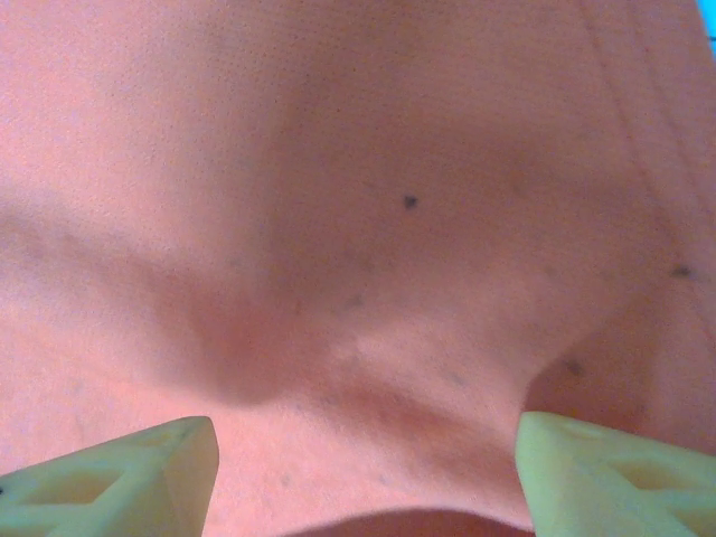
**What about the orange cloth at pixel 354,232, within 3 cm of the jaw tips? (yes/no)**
No

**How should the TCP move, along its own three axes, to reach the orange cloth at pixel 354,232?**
0.3 cm to the left, 3.8 cm up, 2.1 cm forward

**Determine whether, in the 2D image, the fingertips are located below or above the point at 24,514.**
Above

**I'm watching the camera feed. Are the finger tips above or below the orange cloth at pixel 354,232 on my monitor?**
Below

